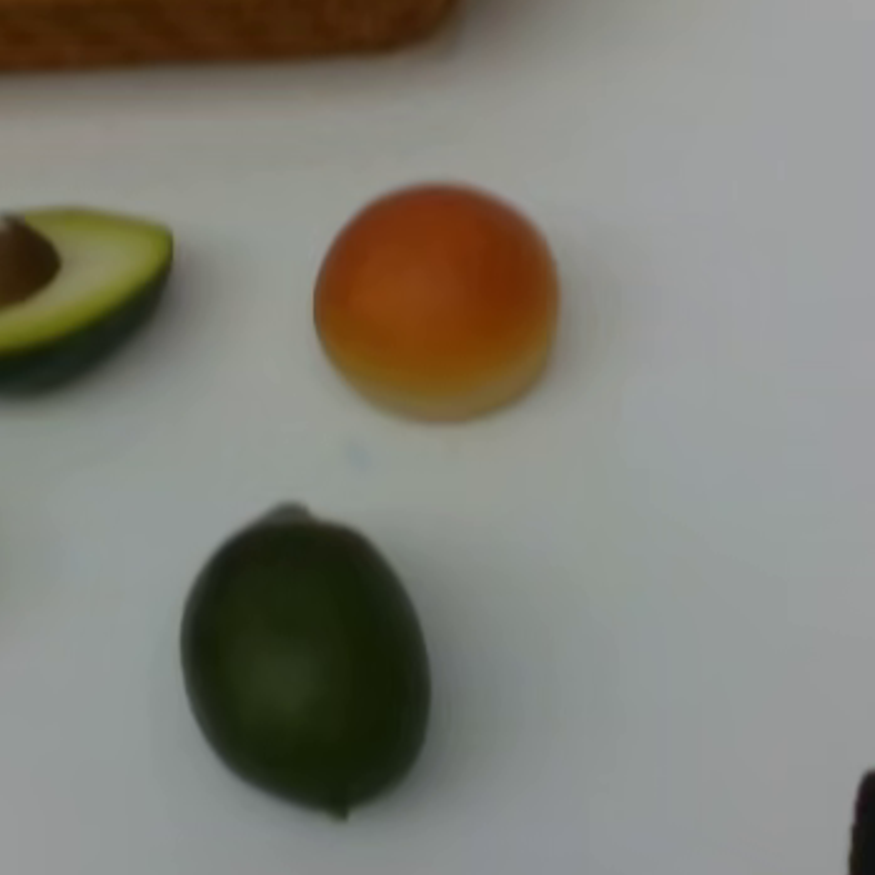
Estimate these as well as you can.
Query: Suppose the picture is drawn on a screen starting at its top row. Which shows up first, the halved avocado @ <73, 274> or the green fruit @ <302, 635>?
Result: The halved avocado
Query: To move the view from the halved avocado over to the green fruit @ <302, 635>, should the camera pan right or left?
Result: Right
Query: With 12 o'clock as straight ahead, which is closer to the direction of the green fruit @ <302, 635> for a viewer at the camera looking where it looks: 9 o'clock or 3 o'clock?
Result: 9 o'clock
